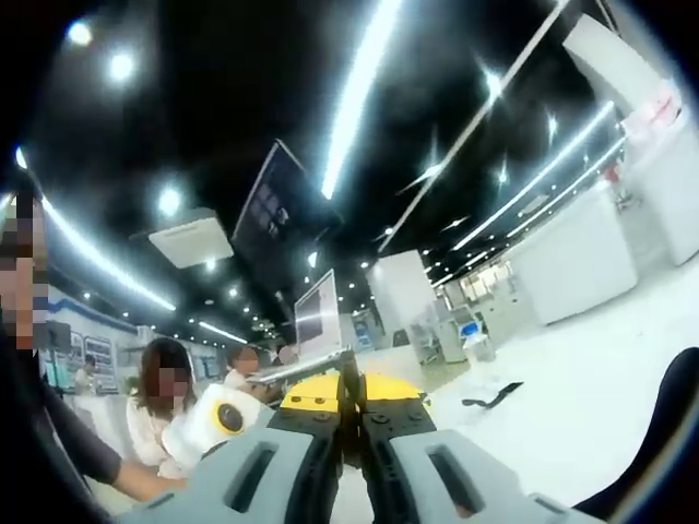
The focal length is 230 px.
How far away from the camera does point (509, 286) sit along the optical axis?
8.122 feet

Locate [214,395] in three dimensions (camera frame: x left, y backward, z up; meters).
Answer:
(0.107, -0.125, -0.099)

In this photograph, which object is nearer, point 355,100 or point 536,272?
point 536,272

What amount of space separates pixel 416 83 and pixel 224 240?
2855 mm

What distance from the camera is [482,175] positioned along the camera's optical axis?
3.497 meters

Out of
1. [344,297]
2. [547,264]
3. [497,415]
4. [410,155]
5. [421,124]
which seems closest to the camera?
[497,415]

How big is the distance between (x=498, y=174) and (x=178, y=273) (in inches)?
242.53

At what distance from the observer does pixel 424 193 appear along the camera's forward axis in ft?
11.449

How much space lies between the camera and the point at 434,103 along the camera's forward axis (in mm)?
2075

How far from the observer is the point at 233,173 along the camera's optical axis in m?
2.152

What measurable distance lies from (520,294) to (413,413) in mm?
2872

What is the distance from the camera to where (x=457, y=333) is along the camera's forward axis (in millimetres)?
3136

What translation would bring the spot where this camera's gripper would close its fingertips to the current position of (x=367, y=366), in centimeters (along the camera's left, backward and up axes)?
(-5.8, -173.4, -83.9)

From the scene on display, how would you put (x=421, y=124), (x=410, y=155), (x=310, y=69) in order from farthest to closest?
1. (x=410, y=155)
2. (x=421, y=124)
3. (x=310, y=69)

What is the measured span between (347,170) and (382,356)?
224.7 cm

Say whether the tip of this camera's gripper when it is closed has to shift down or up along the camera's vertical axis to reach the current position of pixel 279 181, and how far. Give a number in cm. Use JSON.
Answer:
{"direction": "up", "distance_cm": 32.5}

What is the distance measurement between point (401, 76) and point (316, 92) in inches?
33.66

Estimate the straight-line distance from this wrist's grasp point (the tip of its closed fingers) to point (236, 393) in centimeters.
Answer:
12.2

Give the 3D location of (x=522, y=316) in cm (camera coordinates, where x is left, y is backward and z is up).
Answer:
(-185.8, -210.9, -60.5)

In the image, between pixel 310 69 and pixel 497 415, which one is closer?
pixel 497 415

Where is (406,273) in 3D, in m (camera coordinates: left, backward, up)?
(-1.036, -4.989, -0.228)

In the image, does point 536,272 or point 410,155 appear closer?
point 536,272

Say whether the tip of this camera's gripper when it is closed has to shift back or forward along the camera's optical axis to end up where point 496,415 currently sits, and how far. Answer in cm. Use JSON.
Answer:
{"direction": "forward", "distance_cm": 12.3}

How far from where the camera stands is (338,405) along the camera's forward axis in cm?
7.5

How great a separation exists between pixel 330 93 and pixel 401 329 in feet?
13.891

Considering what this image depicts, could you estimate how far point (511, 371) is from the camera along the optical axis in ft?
1.263

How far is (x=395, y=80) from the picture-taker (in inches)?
68.71
